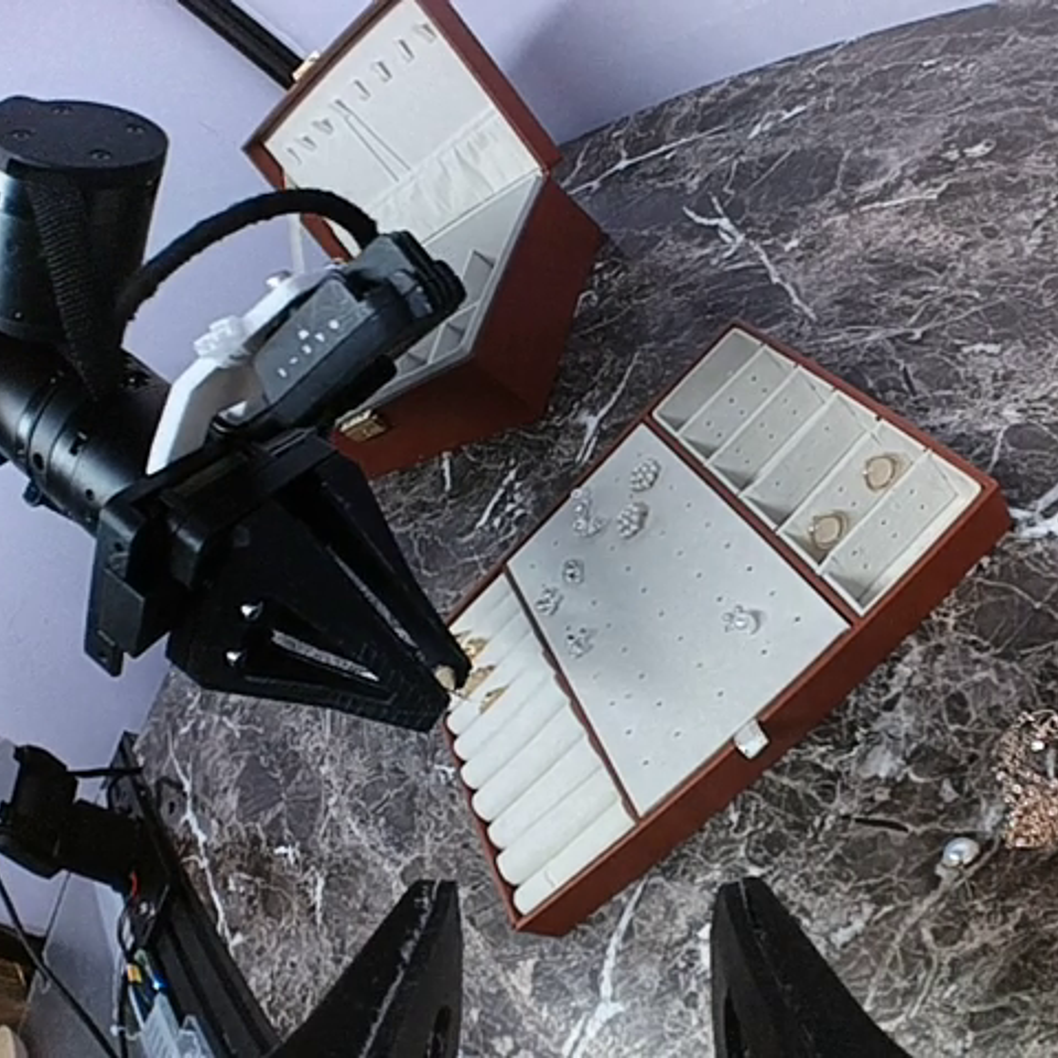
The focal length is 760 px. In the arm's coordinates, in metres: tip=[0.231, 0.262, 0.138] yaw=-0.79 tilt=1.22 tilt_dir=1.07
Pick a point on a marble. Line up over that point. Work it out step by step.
Marble: at (1023, 219)
Spot straight below the gripper: (883, 955)
Offset right in the image ≈ 0.135 m
Offset up in the image ≈ 0.248 m
Image right, in the arm's axes = (cos(yaw), sin(yaw)) = (cos(-0.79), sin(-0.79)) = (0.704, -0.710)
Image up, in the arm's axes = (-sin(yaw), cos(yaw)) = (0.710, 0.704)
Move = offset right × image right + offset up × image up = 0.135 × (0.704, -0.710) + 0.248 × (0.710, 0.704) = (0.271, 0.079) m
Target = tip + move = (0.231, 0.262) + (0.271, 0.079) = (0.502, 0.341) m
Distance to move = √(0.271² + 0.079²) = 0.282 m
Lined up to begin with (within 0.02 m)? 0.282 ≥ 0.02, so no
